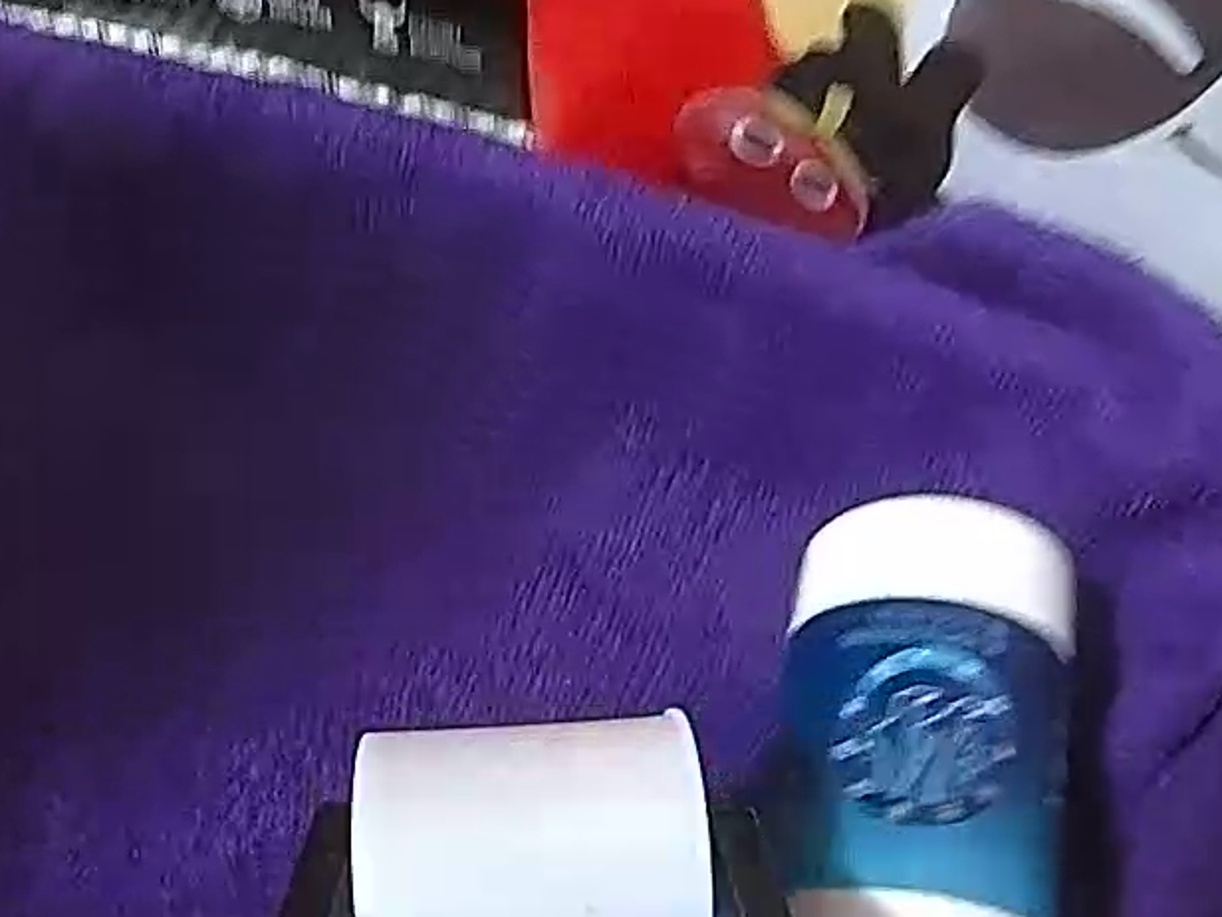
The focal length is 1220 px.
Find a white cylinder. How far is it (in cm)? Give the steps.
Location: (536, 862)
Opposite edges: (354, 877), (708, 857)
Size in the image = sqrt((708 - 354)**2 + (877 - 857)**2) = 355 px
True size ~ 3.0 cm
Depth = focal length * true size / size in the image = 1220 * 3.0 / 355 = 10.3 cm
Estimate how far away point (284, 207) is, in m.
0.182
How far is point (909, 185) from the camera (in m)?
0.167
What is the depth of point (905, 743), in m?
0.124
